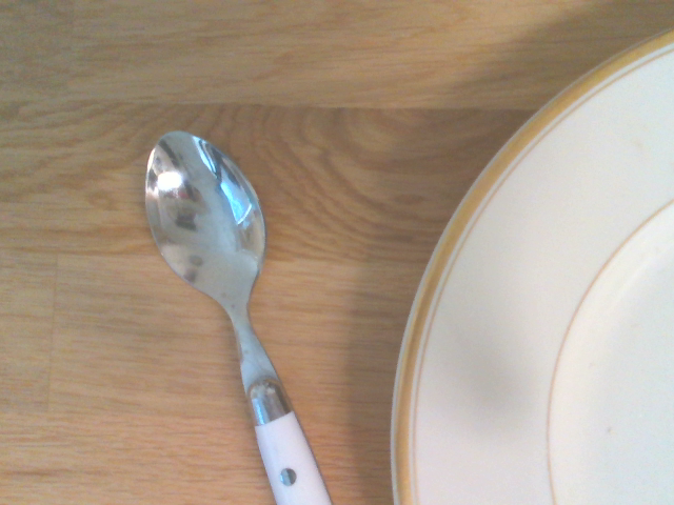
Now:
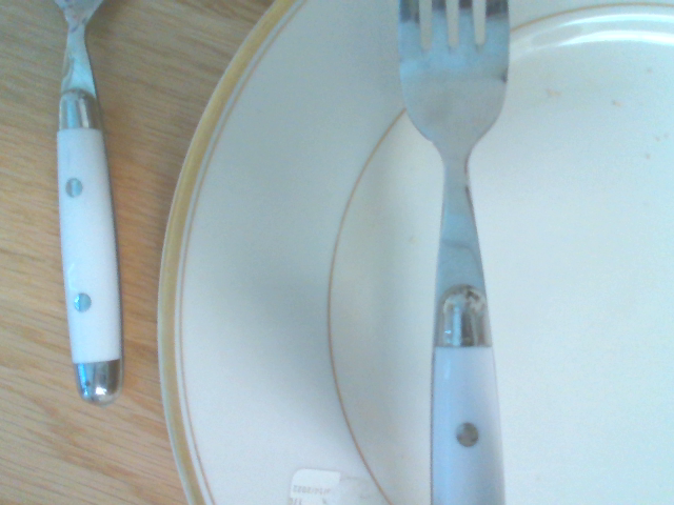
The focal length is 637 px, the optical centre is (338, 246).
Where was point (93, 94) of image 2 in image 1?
[275, 377]
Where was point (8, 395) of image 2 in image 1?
out of view
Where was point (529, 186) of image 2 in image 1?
out of view
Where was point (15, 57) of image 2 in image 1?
[179, 352]
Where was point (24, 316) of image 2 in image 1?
out of view
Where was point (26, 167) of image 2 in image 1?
[220, 454]
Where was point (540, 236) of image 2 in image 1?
out of view
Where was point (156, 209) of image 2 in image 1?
[351, 459]
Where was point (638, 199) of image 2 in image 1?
out of view
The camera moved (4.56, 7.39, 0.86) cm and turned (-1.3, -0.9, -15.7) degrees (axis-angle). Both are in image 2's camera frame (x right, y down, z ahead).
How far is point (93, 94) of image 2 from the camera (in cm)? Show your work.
Match in image 1: (275, 377)
Lens distortion: small
With the camera's turn undone = (275, 377) rotated by (1.3, 0.9, 15.7) degrees = (254, 342)
Disparity in y = 342 - 94 = 248 px
Pixels from centre = 342 - 246 = 96 px
Depth = (focal length * move down - pixels from centre * move ahead) / disparity = (637 * 7.39 - 96 * 0.86) / 248 = (4707.43 - 82.56) / 248 = 4624.87 / 248 = 18.6 cm
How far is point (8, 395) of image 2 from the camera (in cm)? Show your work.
Match in image 1: out of view, so can't triangulate
Depth ≈ 19.6 cm
